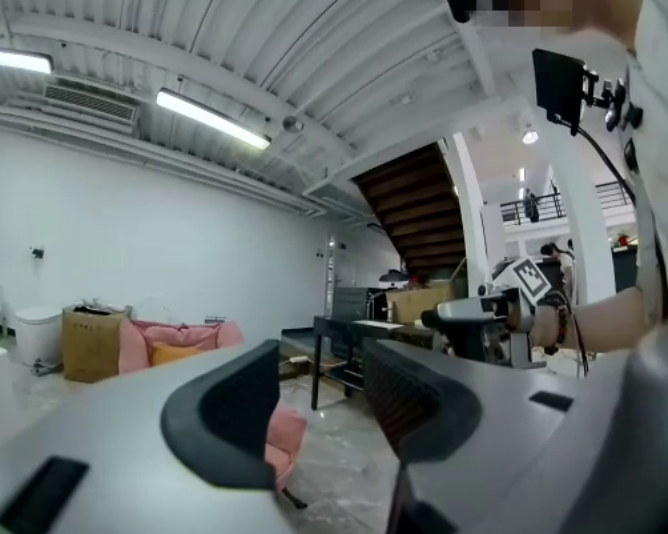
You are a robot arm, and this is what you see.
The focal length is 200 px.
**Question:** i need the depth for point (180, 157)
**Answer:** around 185.0 cm

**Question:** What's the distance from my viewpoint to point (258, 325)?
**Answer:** around 300.5 cm

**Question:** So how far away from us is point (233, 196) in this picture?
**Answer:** around 282.8 cm

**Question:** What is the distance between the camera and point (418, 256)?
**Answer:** around 362.6 cm

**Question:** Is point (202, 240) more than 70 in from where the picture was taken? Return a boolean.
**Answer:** true

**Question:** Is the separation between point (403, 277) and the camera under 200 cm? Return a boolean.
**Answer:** false

